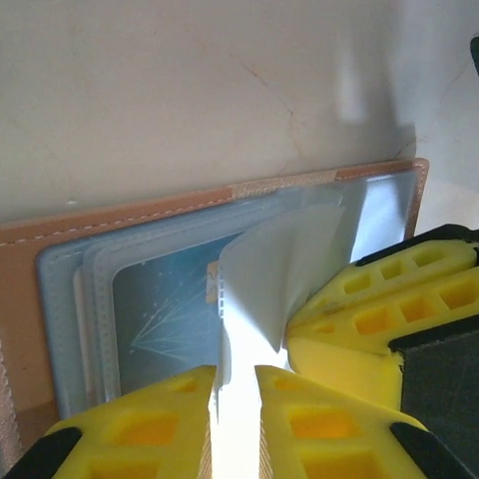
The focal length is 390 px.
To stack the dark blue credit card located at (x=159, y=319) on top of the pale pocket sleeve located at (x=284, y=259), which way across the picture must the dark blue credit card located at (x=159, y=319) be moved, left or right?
right
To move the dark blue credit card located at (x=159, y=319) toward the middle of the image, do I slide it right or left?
right
